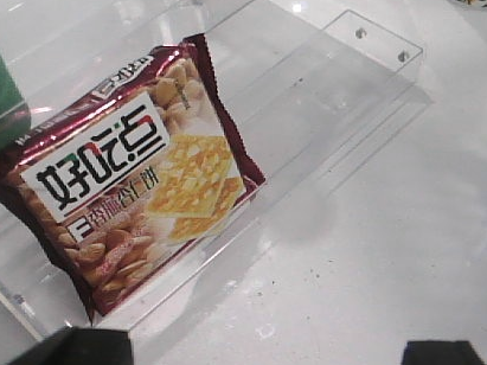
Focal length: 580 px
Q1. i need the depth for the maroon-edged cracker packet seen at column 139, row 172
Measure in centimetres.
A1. 33.1 cm

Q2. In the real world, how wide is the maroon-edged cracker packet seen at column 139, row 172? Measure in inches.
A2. 5.3 in

